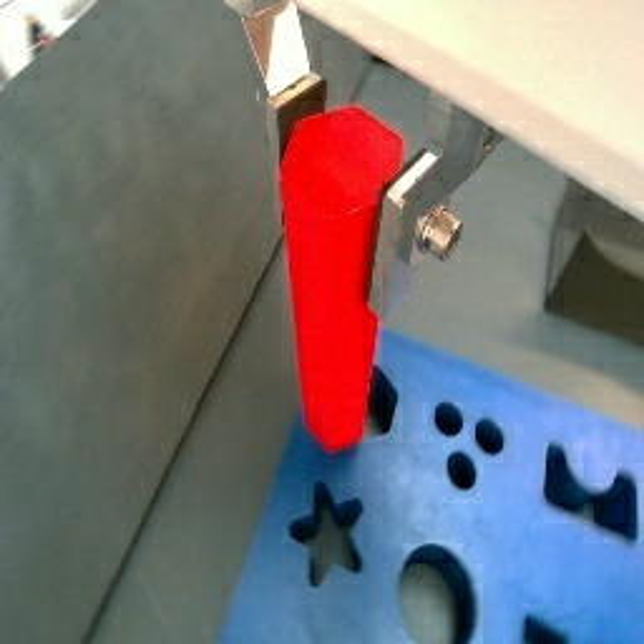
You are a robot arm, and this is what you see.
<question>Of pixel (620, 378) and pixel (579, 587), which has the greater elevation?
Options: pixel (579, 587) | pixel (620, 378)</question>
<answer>pixel (579, 587)</answer>
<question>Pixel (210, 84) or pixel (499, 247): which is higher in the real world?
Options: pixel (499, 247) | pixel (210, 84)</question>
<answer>pixel (210, 84)</answer>
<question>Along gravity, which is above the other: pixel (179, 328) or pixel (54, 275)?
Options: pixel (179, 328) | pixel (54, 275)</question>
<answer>pixel (54, 275)</answer>
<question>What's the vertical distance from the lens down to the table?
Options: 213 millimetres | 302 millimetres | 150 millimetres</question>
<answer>302 millimetres</answer>
